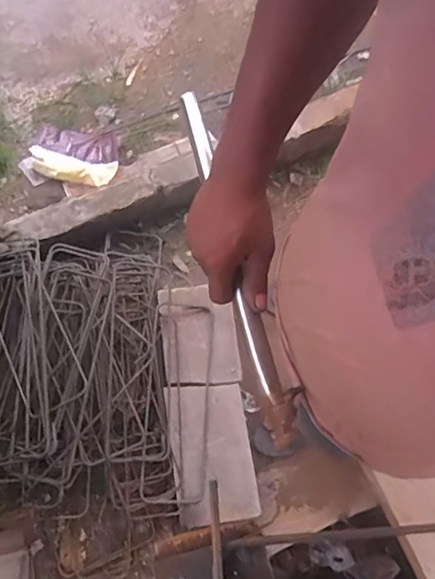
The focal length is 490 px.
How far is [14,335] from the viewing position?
3.793 feet

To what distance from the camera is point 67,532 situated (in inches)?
46.70

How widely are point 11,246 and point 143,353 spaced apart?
42.4 centimetres

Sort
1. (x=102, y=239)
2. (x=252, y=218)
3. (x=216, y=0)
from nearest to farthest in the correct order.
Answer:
(x=252, y=218) < (x=102, y=239) < (x=216, y=0)

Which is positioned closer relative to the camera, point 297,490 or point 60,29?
point 297,490

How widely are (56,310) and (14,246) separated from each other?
19.4cm

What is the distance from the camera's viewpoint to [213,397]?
125.1 cm

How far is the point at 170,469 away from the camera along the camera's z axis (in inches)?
46.19

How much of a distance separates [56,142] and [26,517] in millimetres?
1037

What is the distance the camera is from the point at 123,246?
4.480 feet

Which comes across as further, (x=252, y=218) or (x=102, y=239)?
(x=102, y=239)

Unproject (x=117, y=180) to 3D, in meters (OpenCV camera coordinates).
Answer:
(-0.289, -0.311, 1.412)

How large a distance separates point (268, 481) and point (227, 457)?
140mm

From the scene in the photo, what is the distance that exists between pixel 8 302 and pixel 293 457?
0.834 m

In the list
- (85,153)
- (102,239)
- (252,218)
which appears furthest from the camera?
(85,153)

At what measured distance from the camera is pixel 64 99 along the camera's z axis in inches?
61.52

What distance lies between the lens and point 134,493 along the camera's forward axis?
44.68 inches

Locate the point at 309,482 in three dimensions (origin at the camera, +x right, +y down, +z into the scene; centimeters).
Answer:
(24.4, 51.1, 127.5)

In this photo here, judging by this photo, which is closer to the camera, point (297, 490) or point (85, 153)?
point (297, 490)

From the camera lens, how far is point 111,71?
1.605m

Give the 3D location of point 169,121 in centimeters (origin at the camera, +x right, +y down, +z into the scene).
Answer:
(-15.0, -52.1, 153.6)

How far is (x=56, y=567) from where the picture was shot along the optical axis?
45.06 inches

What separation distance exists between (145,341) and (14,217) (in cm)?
50.0
